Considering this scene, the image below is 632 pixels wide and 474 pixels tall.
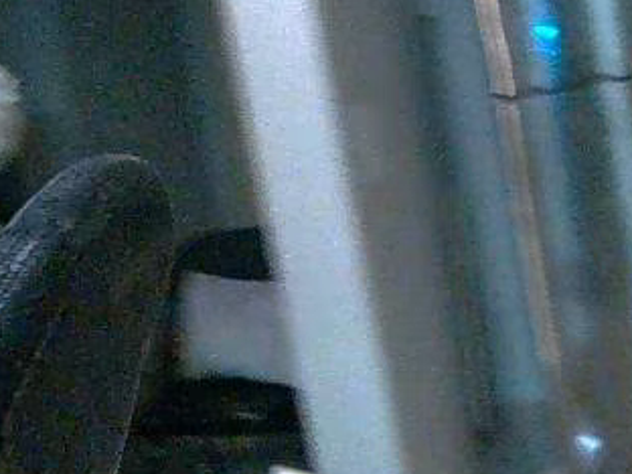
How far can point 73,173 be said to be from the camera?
9.3cm

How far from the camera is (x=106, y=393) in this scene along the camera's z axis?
8.3cm

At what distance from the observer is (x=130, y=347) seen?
0.296 ft

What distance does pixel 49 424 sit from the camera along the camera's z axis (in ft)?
0.235

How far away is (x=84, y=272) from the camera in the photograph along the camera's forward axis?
0.079 metres

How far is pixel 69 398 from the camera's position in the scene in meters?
0.075

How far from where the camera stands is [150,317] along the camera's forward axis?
9.7 cm

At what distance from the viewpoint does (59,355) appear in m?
0.074

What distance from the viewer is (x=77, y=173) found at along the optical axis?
0.303 feet
